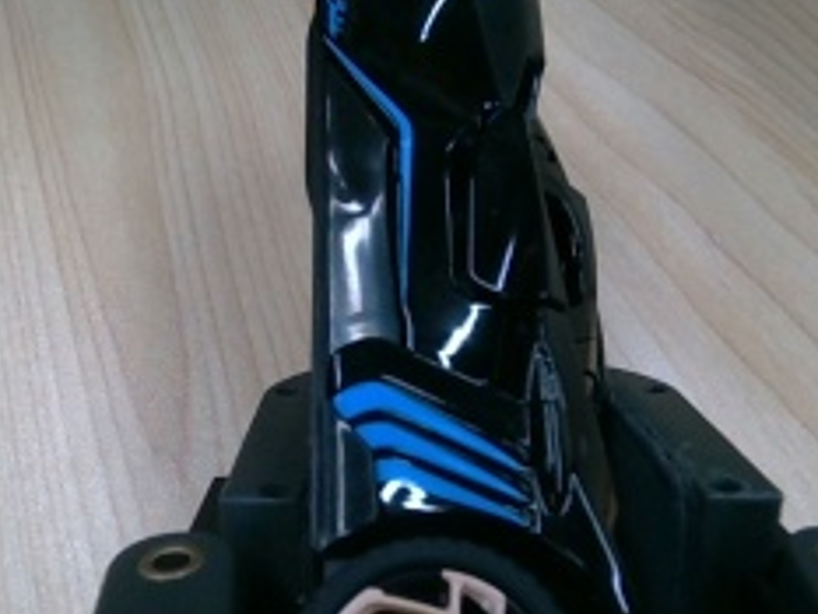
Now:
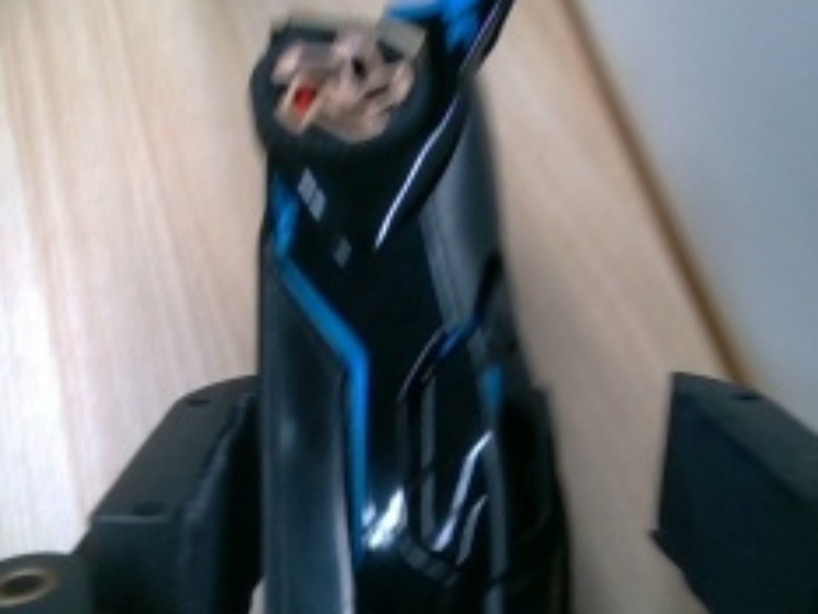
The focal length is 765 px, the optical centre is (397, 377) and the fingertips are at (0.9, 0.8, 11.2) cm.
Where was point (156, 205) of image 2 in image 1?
[38, 208]
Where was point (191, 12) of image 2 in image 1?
[83, 12]
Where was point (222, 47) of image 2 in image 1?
[116, 45]
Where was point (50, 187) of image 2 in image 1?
out of view
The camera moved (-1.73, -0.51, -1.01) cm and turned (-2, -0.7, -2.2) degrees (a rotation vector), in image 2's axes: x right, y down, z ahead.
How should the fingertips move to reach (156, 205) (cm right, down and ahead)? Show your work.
Match in image 1: (38, 208)
Lens distortion: small
Corrected for the turn = (38, 208) rotated by (2, 0.7, 2.2) degrees = (54, 167)
Shift in x = 54 − 156 = -102 px
Pixels from centre = 54 − 397 = -343 px
Depth = (focal length × move right − pixels from centre × move ahead) ÷ shift = (765 × (-1.73) − (-343) × (-1.01)) ÷ (-102) = (-1323.45 − 346.43) ÷ (-102) = -1669.88 ÷ (-102) = 16.4 cm
Right of the camera = (x − centre x) × depth ÷ focal length = (156 − 397) × 16.4 ÷ 765 = -5.2 cm
Down from the camera = (y − centre y) × depth ÷ focal length = (205 − 377) × 16.4 ÷ 765 = -3.7 cm
Offset = (right, down, depth) − fingertips = (-5.2, -3.7, 16.4) − (0.9, 0.8, 11.2) = (-6.1, -4.5, 5.2) cm
Is that point where the fingertips would close? no
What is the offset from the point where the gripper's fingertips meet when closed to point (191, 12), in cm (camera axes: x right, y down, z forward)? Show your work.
Match in image 1: (83, 12)
Lens distortion: small
Corrected for the turn = (83, 12) rotated by (2, 0.7, 2.2) degrees = (103, -31)
Shift in x = 103 − 191 = -88 px
Pixels from centre = 103 − 397 = -294 px
Depth = (focal length × move right − pixels from centre × move ahead) ÷ shift = (765 × (-1.73) − (-294) × (-1.01)) ÷ (-88) = (-1323.45 − 296.94) ÷ (-88) = -1620.39 ÷ (-88) = 18.4 cm
Right of the camera = (x − centre x) × depth ÷ focal length = (191 − 397) × 18.4 ÷ 765 = -5.0 cm
Down from the camera = (y − centre y) × depth ÷ focal length = (12 − 377) × 18.4 ÷ 765 = -8.8 cm
Offset = (right, down, depth) − fingertips = (-5.0, -8.8, 18.4) − (0.9, 0.8, 11.2) = (-5.9, -9.6, 7.2) cm
Is that point where the fingertips would close? no
